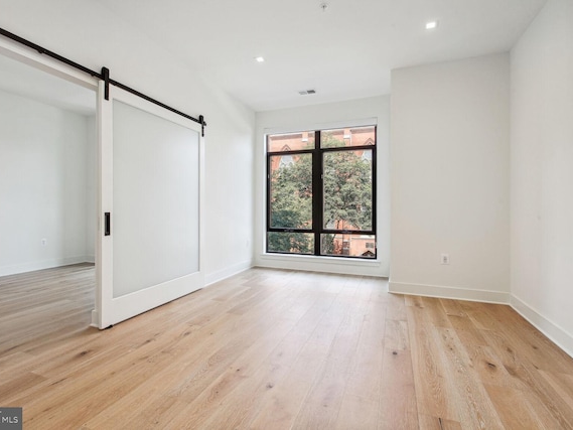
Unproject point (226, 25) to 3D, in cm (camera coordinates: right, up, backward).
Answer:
(-57, 177, -277)

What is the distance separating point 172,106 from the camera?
3.28m

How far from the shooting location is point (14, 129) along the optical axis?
179 inches

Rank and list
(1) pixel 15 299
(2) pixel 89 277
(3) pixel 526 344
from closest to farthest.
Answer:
1. (3) pixel 526 344
2. (1) pixel 15 299
3. (2) pixel 89 277

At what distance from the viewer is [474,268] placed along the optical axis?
11.3 feet

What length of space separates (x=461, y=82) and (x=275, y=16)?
2.27 meters

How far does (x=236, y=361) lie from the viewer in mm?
1965

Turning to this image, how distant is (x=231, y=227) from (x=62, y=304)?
2.25 meters

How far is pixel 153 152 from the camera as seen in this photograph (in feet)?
9.90

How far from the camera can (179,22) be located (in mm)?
2702

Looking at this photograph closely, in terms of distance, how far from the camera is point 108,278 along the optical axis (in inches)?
97.8

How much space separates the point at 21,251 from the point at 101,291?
3.49 meters

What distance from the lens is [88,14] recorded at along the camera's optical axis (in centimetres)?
234

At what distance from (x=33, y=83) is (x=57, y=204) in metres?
2.10

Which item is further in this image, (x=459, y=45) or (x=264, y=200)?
(x=264, y=200)

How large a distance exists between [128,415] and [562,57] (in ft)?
12.0

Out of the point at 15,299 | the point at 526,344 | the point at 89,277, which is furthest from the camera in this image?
the point at 89,277

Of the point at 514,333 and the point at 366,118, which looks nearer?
the point at 514,333

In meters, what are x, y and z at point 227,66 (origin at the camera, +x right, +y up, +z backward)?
(-0.73, 1.80, -3.59)

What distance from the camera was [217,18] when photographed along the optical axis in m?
2.67

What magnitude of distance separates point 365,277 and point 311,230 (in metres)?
1.16

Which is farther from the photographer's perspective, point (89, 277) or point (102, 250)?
point (89, 277)

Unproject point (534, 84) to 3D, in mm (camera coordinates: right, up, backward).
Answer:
(2217, 1176, -2771)
